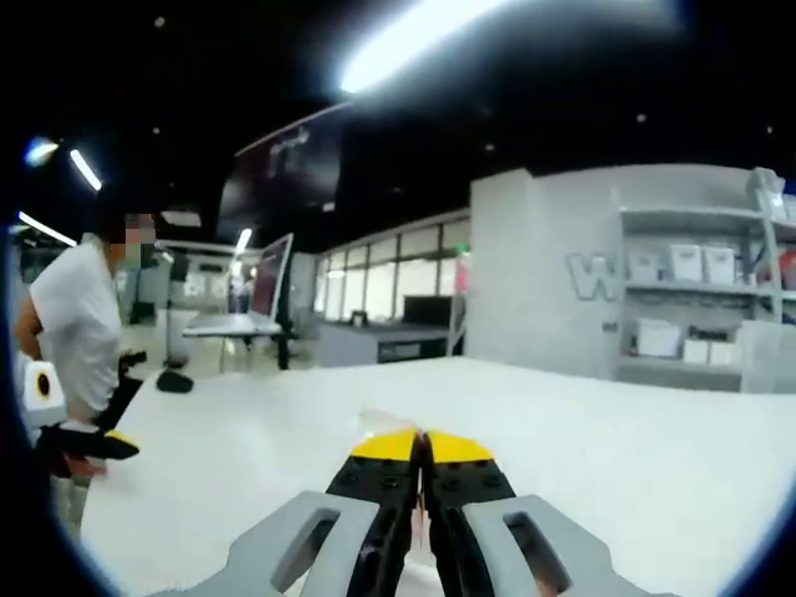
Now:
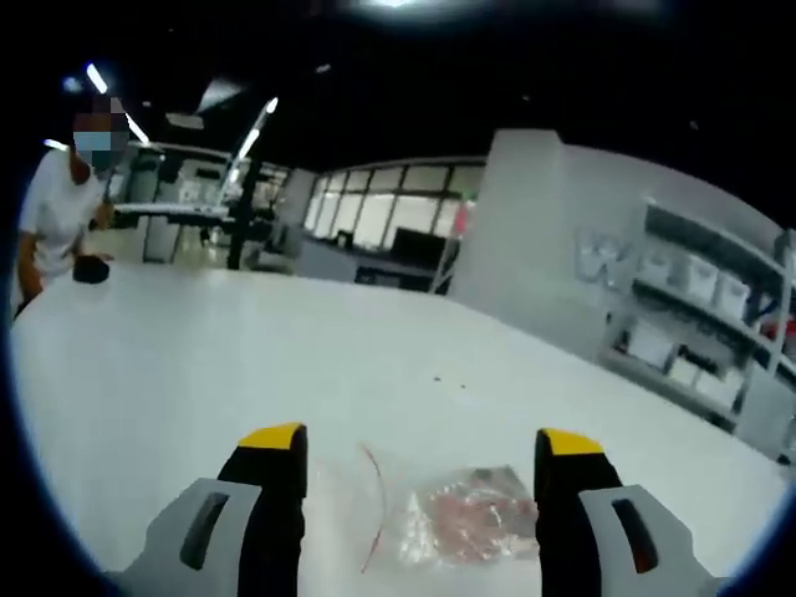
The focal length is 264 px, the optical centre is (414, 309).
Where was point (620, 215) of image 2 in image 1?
[601, 229]
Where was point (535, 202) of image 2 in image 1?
[522, 241]
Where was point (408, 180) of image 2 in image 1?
[404, 247]
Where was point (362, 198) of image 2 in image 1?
[365, 273]
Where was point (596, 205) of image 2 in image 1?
[577, 227]
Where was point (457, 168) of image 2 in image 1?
[445, 226]
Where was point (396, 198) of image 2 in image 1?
[396, 266]
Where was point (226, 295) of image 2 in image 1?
[298, 392]
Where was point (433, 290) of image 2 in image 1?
[450, 349]
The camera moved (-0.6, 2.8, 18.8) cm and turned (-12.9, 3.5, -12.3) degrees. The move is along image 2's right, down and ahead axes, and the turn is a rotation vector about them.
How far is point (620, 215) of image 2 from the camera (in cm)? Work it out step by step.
In image 1: (601, 229)
Lens distortion: too large to triangulate
Depth by eye ≈ 178.2 cm
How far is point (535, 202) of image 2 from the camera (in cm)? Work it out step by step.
In image 1: (522, 241)
Lens distortion: too large to triangulate
Depth by eye ≈ 225.0 cm
